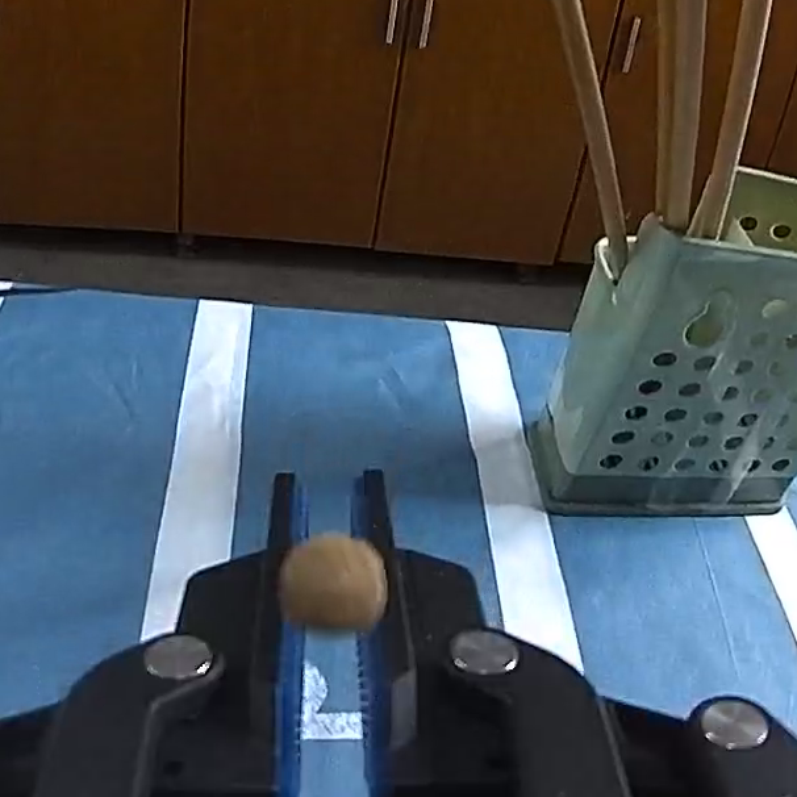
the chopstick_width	0.013 m.
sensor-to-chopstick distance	0.090 m.
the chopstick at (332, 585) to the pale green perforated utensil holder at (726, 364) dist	0.246 m.
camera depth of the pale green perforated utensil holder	0.284 m.
